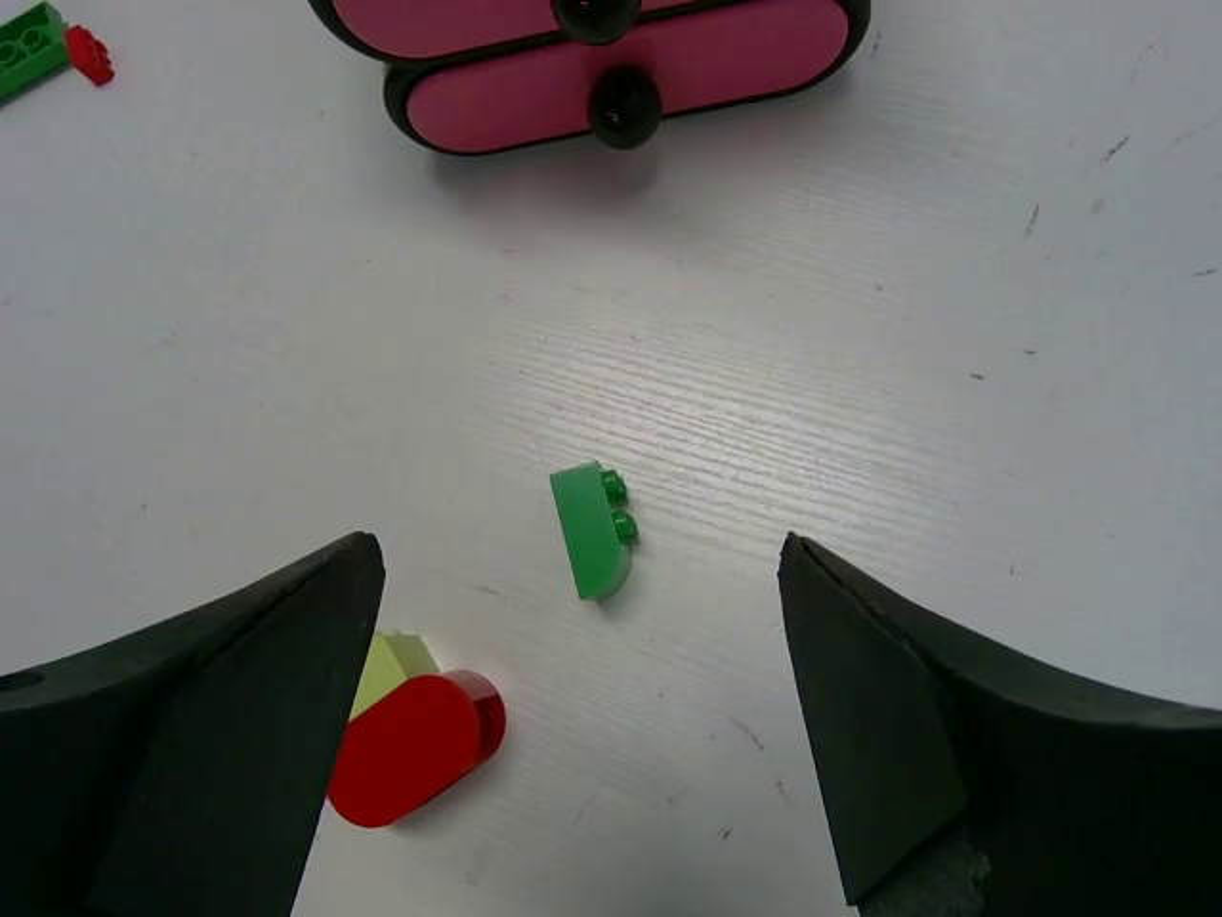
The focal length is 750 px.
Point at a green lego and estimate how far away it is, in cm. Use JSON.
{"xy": [587, 491], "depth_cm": 27.4}
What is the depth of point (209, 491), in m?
0.337
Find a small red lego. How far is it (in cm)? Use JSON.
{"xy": [86, 52], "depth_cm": 38.4}
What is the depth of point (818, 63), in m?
0.301
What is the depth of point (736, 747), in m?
0.276
